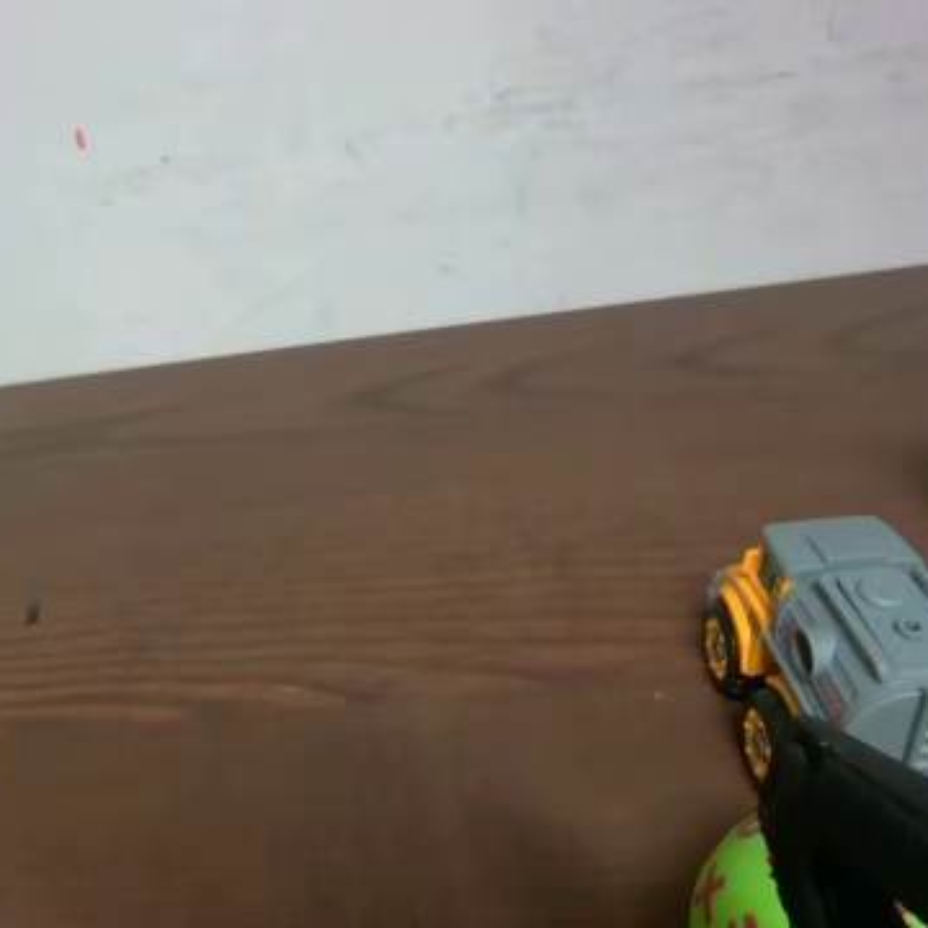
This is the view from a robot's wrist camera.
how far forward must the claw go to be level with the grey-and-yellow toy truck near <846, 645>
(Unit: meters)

0.11 m more.

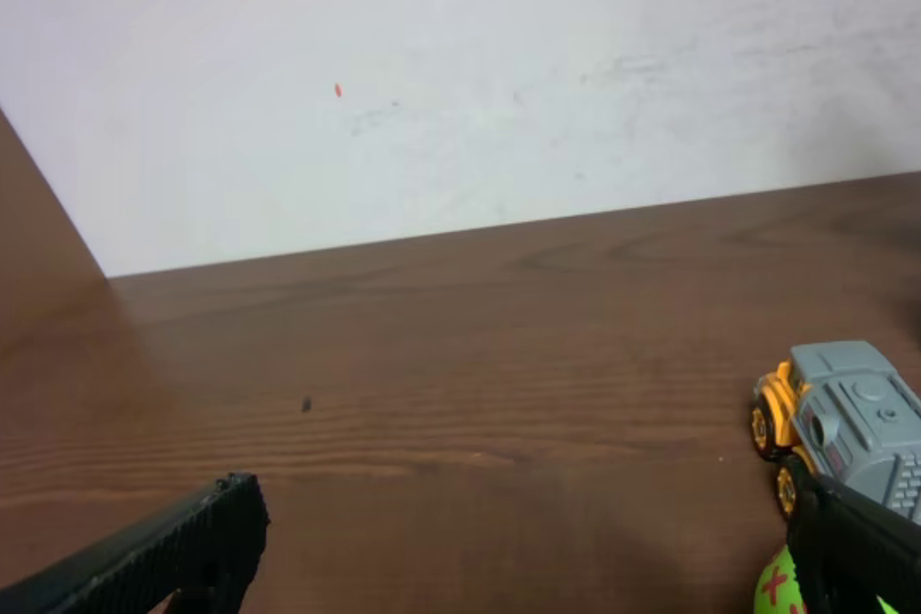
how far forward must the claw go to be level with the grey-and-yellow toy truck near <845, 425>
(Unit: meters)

0.11 m more.

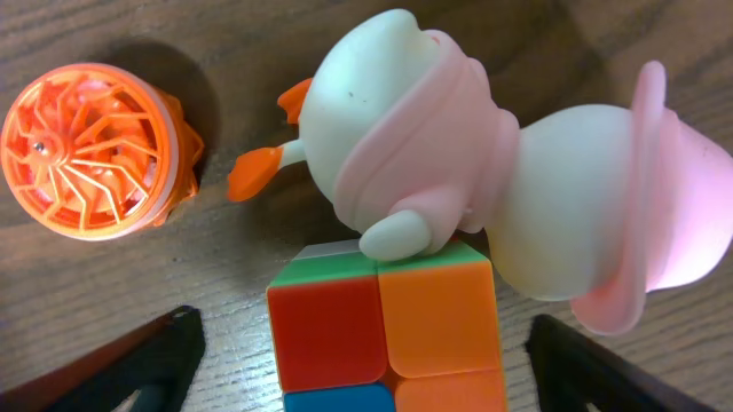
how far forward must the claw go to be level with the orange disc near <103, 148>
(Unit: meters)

0.03 m more.

